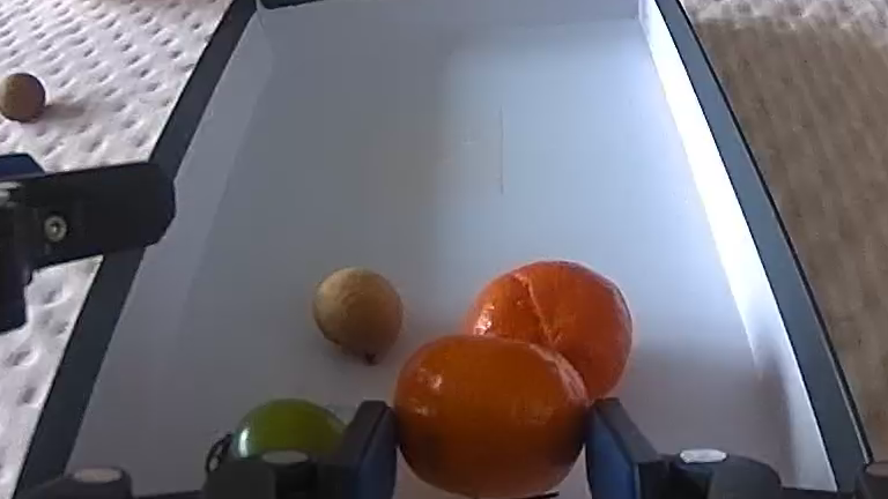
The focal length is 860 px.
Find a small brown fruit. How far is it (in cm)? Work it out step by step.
Position in the image: (359, 306)
Endpoints: (317, 290), (399, 331)
Size in the image = sqrt((399 - 317)^2 + (331 - 290)^2) = 92 px
Actual size: about 2.4 cm
Distance from the camera = focal length * actual size / size in the image = 860 * 2.4 / 92 = 22.4 cm
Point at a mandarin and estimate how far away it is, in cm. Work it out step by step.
Position in the image: (487, 410)
Endpoints: (483, 497), (494, 336)
Size in the image = sqrt((494 - 483)^2 + (497 - 336)^2) = 161 px
Actual size: about 2.6 cm
Distance from the camera = focal length * actual size / size in the image = 860 * 2.6 / 161 = 13.9 cm
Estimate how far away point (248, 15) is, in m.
0.35
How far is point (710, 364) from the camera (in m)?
0.21
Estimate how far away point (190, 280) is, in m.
0.26
